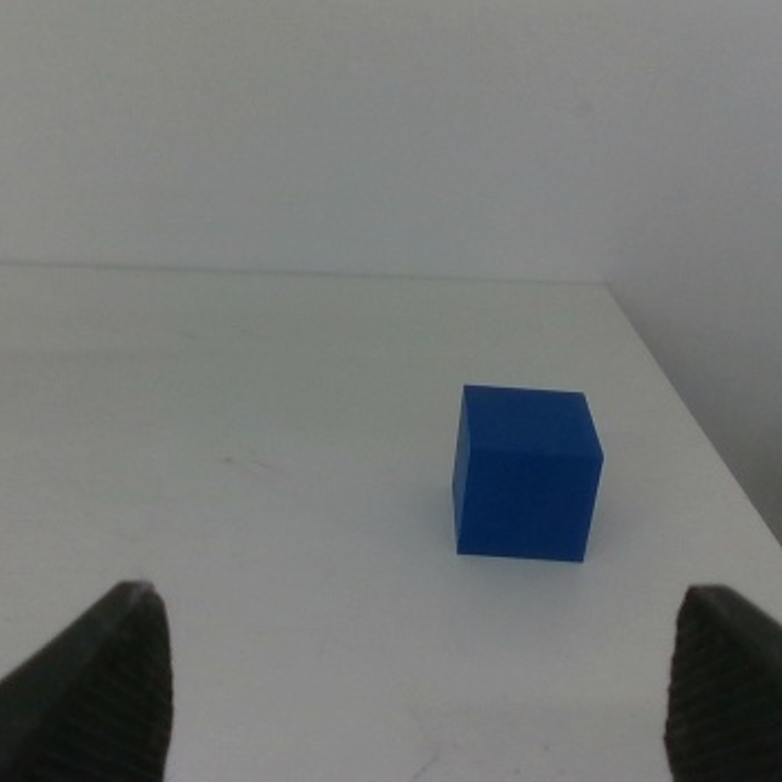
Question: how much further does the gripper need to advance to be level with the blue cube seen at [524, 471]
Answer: 9.3 in.

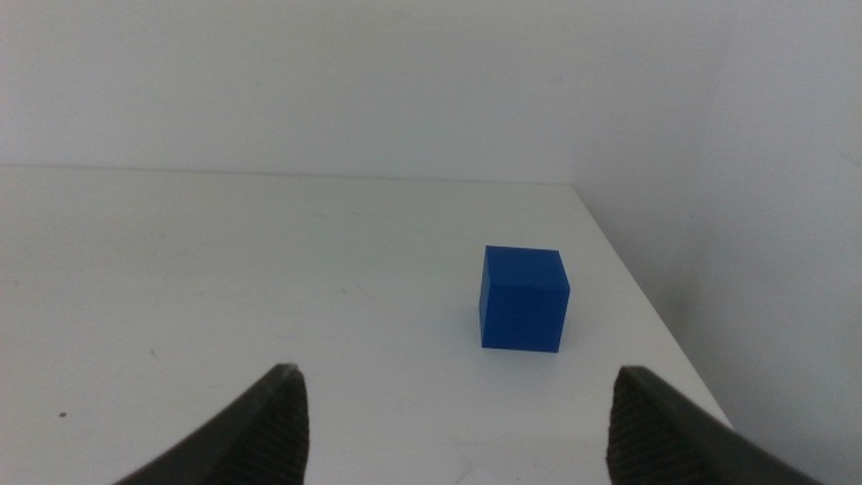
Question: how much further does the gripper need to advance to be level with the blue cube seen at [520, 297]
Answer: 9.3 in.

